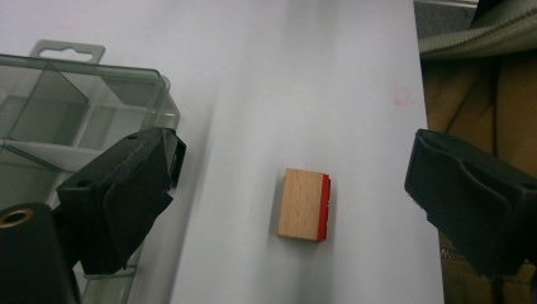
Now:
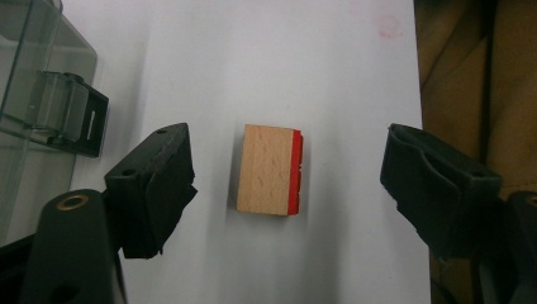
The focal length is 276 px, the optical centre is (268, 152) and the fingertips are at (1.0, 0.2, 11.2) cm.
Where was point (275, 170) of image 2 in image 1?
[308, 204]
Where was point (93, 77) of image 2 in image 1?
[176, 130]
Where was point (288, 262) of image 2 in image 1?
[317, 283]
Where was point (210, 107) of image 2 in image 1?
[259, 154]
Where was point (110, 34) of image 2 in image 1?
[189, 100]
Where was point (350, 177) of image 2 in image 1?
[370, 215]
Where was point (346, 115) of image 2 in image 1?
[367, 165]
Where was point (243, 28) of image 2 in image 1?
[285, 98]
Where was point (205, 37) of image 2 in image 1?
[257, 103]
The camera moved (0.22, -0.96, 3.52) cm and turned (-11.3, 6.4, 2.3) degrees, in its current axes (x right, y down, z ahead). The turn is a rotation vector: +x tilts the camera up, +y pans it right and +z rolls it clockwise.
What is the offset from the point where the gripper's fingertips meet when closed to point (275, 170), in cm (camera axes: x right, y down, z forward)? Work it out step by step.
Match in image 1: (308, 204)
Lens distortion: small
With the camera's turn undone = (308, 204) rotated by (11.3, -6.4, -2.3) degrees = (277, 148)
Shift in y = 148 - 170 = -22 px
Pixels from centre = 148 - 152 = -4 px
Depth = (focal length × move down - pixels from centre × move ahead) / shift = (276 × (-0.96) - (-4) × 3.52) / (-22) = (-264.96 - (-14.08)) / (-22) = -250.88 / (-22) = 11.4 cm
Right of the camera = (x - centre x) × depth / focal length = (275 - 268) × 11.4 / 276 = 0.3 cm
Down from the camera = (y - centre y) × depth / focal length = (170 - 152) × 11.4 / 276 = 0.7 cm
From the fingertips = (right, down, depth) - fingertips = (0.3, 0.7, 11.4) - (1.0, 0.2, 11.2) = (-0.7, 0.5, 0.2) cm
Would the fingertips close on that exact spot? yes
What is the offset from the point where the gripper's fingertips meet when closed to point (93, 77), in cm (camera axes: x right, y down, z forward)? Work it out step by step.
Match in image 1: (176, 130)
Lens distortion: small
With the camera's turn undone = (176, 130) rotated by (11.3, -6.4, -2.3) degrees = (134, 76)
Shift in x = 134 - 93 = 41 px
Pixels from centre = 134 - 268 = -134 px
Depth = (focal length × move right - pixels from centre × move ahead) / shift = (276 × 0.22 - (-134) × 3.52) / 41 = (60.72 - (-471.68)) / 41 = 532.4 / 41 = 13.0 cm
Right of the camera ≈ -8.4 cm
Down from the camera ≈ -3.5 cm
From the fingertips = (right, down, depth) - fingertips = (-8.4, -3.5, 13.0) - (1.0, 0.2, 11.2) = (-9.4, -3.7, 1.8) cm
Would the fingertips close on that exact spot? no
